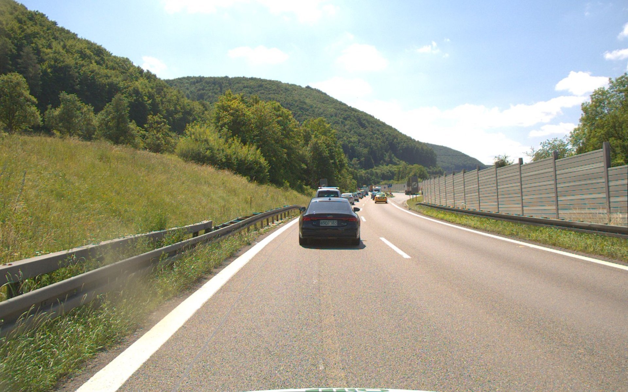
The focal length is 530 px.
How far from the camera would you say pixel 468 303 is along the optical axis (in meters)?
7.59

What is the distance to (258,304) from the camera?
7.40 m

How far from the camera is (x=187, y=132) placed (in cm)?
6386

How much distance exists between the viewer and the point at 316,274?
1015 centimetres

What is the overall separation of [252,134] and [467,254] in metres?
64.4

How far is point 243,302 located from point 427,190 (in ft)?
185

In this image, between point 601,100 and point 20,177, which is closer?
point 20,177

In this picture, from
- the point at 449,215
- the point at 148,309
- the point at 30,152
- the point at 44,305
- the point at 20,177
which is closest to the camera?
the point at 44,305

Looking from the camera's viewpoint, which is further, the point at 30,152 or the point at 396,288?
the point at 30,152

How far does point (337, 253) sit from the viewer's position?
45.8ft

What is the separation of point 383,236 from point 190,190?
14.0m

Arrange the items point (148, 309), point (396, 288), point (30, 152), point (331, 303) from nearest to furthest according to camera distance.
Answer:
point (148, 309)
point (331, 303)
point (396, 288)
point (30, 152)

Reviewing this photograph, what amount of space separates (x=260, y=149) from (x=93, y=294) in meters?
63.4

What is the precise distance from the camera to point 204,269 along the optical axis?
9.59 metres

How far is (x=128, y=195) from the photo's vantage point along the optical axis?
21.5 m

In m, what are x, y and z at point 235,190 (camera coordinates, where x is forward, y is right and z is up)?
(41.08, -6.55, 0.14)

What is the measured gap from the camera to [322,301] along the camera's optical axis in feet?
24.9

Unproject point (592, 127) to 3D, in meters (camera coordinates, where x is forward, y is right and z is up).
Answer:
(73.78, 38.15, 8.68)

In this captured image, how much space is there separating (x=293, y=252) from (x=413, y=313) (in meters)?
7.41

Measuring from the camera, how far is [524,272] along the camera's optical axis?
10579 millimetres

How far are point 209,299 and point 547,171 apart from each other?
733 inches

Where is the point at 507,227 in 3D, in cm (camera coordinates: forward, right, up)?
(2077, 739, -131)

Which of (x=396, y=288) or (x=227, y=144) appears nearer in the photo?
(x=396, y=288)
